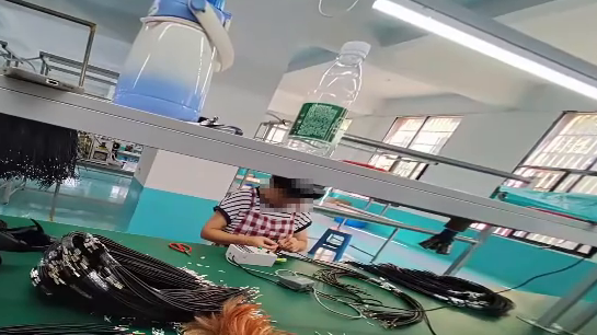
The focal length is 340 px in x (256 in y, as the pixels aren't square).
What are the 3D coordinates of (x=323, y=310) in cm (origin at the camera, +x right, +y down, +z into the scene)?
(8.7, 50.7, 94.7)

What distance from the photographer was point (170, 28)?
44.2 centimetres

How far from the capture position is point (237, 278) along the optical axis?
0.981 metres

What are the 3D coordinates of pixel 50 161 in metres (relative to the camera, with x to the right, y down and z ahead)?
(-1.265, -0.114, 1.606)

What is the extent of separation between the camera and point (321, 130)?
1.722ft

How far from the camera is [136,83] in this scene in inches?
16.94

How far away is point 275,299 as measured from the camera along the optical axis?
92.4 centimetres

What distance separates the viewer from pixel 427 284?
1.639m

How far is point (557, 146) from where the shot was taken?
28.778 ft

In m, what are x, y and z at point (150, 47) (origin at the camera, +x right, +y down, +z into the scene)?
(-0.173, -0.191, 0.436)

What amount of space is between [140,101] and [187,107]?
61 mm

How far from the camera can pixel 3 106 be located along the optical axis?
308 millimetres

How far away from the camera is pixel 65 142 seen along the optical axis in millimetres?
1637
